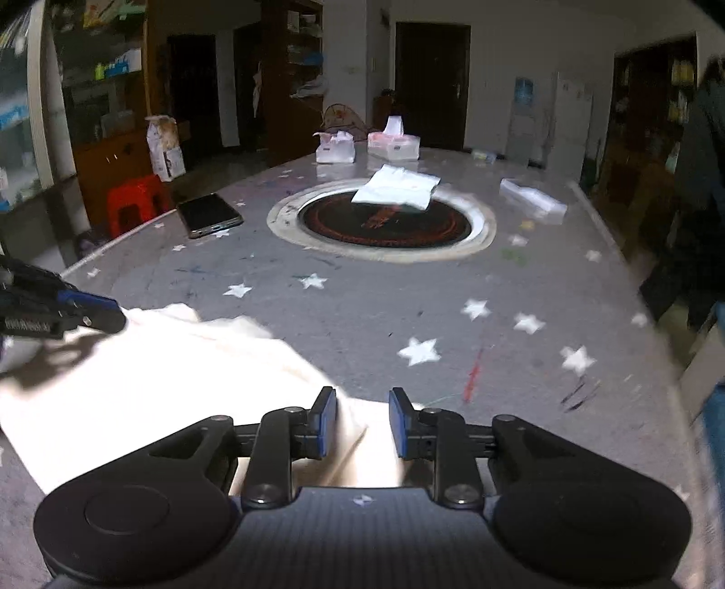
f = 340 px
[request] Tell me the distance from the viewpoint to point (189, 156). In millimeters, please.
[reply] 3666 millimeters
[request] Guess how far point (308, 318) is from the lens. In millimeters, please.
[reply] 252 millimeters
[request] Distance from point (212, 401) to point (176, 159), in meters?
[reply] 2.262 meters
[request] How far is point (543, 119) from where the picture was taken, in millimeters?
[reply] 3332 millimeters
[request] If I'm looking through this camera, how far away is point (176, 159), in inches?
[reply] 70.8 inches
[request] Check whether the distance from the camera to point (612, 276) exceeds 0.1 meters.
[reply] yes
